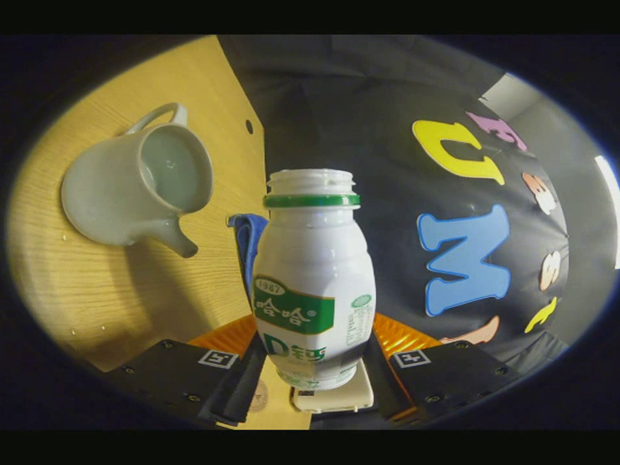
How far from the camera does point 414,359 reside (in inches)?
2.31

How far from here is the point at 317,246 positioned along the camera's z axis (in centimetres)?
7.6

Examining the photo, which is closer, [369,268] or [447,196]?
[369,268]

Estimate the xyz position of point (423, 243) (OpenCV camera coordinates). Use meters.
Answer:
(0.299, 0.027, 0.445)

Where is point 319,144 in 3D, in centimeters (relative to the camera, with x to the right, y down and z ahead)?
(2.8, -28.0, 49.1)

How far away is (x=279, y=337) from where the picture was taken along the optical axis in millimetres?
83

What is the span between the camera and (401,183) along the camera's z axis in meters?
0.464

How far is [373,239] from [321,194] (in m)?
0.410

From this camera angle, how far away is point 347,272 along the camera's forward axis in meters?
0.077

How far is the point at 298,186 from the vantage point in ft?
0.257

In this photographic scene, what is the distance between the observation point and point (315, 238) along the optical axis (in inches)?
3.00

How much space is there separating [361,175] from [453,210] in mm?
290

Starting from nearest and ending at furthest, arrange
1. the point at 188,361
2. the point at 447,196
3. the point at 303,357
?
the point at 188,361
the point at 303,357
the point at 447,196

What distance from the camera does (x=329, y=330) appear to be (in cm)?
7.7

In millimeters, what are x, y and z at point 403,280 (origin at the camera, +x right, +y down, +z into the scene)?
(242, 134, 443)

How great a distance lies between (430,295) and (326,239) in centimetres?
51.7

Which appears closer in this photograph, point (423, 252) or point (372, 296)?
point (372, 296)

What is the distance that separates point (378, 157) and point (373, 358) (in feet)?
1.703

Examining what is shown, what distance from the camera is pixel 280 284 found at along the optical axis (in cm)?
7.5

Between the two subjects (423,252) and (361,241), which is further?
(423,252)

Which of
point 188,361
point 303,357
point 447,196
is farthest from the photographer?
point 447,196

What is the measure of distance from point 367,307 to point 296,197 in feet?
0.217

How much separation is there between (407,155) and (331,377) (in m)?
0.569
